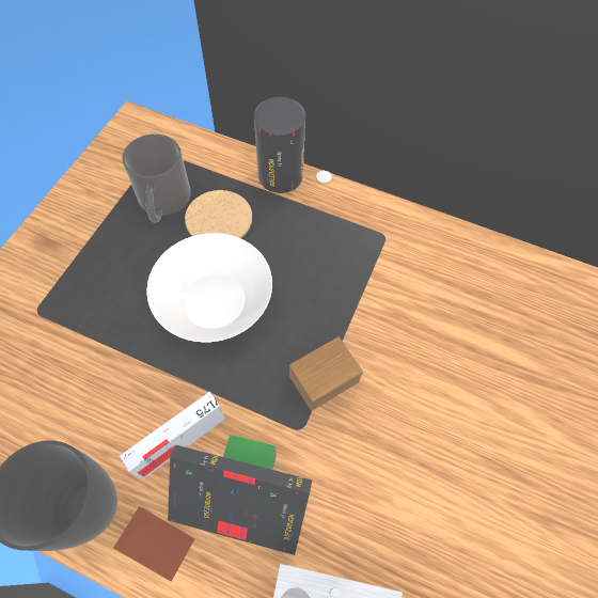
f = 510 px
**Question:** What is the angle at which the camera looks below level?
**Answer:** 63 degrees

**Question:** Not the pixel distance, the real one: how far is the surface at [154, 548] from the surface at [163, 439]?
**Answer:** 11.1 cm

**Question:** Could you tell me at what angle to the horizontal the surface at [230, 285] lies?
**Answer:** 0 degrees

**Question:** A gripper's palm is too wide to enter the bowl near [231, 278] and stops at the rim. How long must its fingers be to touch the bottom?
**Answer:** 4.2 cm

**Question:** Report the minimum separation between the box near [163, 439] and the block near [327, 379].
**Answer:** 8.9 cm

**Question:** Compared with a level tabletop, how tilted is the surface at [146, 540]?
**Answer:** 14 degrees

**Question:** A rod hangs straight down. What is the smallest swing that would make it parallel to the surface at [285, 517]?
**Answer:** 33 degrees

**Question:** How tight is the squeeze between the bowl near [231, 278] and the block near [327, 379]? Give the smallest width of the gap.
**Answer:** 6.4 cm

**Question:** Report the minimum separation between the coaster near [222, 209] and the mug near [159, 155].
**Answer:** 0.6 cm

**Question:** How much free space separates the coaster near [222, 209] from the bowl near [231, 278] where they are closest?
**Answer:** 3.1 cm

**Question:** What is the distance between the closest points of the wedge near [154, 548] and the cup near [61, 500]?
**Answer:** 1.5 cm

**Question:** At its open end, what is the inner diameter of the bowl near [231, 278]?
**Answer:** 14.9 cm

